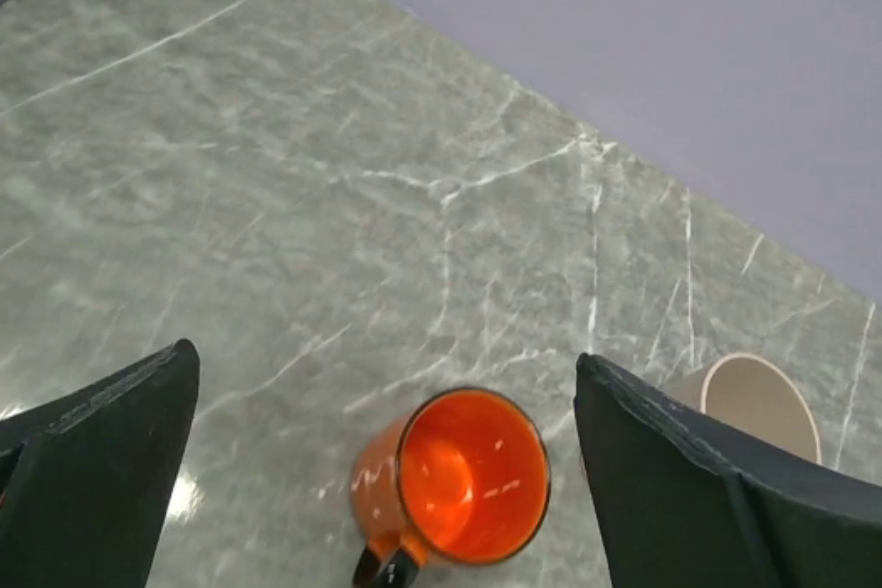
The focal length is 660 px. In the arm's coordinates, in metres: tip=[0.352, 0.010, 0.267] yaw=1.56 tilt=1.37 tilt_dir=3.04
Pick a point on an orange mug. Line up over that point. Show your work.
Orange mug: pixel (452, 483)
Going straight down, the gripper lands at: (215, 508)
Error right in the picture ≈ 0.134 m
Error up in the picture ≈ 0.022 m
Picture right, in the arm's axes = (cos(yaw), sin(yaw)) = (cos(1.56), sin(1.56)) = (0.011, 1.000)
Picture up, in the arm's axes = (-sin(yaw), cos(yaw)) = (-1.000, 0.011)
Move = error right × picture right + error up × picture up = 0.134 × (0.011, 1.000) + 0.022 × (-1.000, 0.011) = (-0.021, 0.134) m
Goal = tip + move = (0.352, 0.010) + (-0.021, 0.134) = (0.331, 0.144) m
Length of the move = √((-0.021)² + 0.134²) = 0.136 m
Lined up already (within 0.02 m)? 0.136 ≥ 0.02, so no
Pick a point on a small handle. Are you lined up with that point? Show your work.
Small handle: pixel (382, 580)
Going straight down, the gripper lands at: (215, 508)
Error right in the picture ≈ 0.071 m
Error up in the picture ≈ -0.036 m
Picture right, in the arm's axes = (cos(yaw), sin(yaw)) = (cos(1.56), sin(1.56)) = (0.011, 1.000)
Picture up, in the arm's axes = (-sin(yaw), cos(yaw)) = (-1.000, 0.011)
Move = error right × picture right + error up × picture up = 0.071 × (0.011, 1.000) + (-0.036) × (-1.000, 0.011) = (0.037, 0.071) m
Goal = tip + move = (0.352, 0.010) + (0.037, 0.071) = (0.389, 0.081) m
Length of the move = √(0.037² + 0.071²) = 0.080 m
Lined up (within 0.02 m)? 0.080 ≥ 0.02, so no
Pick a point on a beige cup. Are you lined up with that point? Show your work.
Beige cup: pixel (743, 390)
Going straight down, the gripper lands at: (215, 508)
Error right in the picture ≈ 0.289 m
Error up in the picture ≈ 0.075 m
Picture right, in the arm's axes = (cos(yaw), sin(yaw)) = (cos(1.56), sin(1.56)) = (0.011, 1.000)
Picture up, in the arm's axes = (-sin(yaw), cos(yaw)) = (-1.000, 0.011)
Move = error right × picture right + error up × picture up = 0.289 × (0.011, 1.000) + 0.075 × (-1.000, 0.011) = (-0.072, 0.290) m
Goal = tip + move = (0.352, 0.010) + (-0.072, 0.290) = (0.280, 0.300) m
Length of the move = √((-0.072)² + 0.290²) = 0.299 m
Lined up (within 0.02 m)? 0.299 ≥ 0.02, so no
